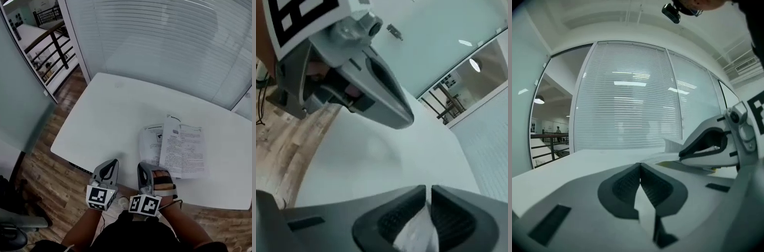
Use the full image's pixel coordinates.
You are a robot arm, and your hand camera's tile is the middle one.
Comparing how far point (382,31) and point (476,156) are from the camera, the nearer is point (476,156).
The camera is separated from point (422,78) by 1.47 metres.
The distance from the camera to point (480,122) is 0.55 metres.
Measured from the camera, the farther of point (474,62) and point (488,30) is point (474,62).
